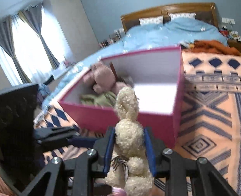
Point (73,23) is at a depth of 211.9 centimeters.
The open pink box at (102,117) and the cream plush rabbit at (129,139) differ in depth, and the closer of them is the cream plush rabbit.
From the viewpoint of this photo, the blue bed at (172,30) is 122.3 centimeters away.
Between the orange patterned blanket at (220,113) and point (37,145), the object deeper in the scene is the orange patterned blanket at (220,113).
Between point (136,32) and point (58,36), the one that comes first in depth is point (136,32).
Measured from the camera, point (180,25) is 120.2 centimeters away.
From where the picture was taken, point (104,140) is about 9.2 centimeters away.
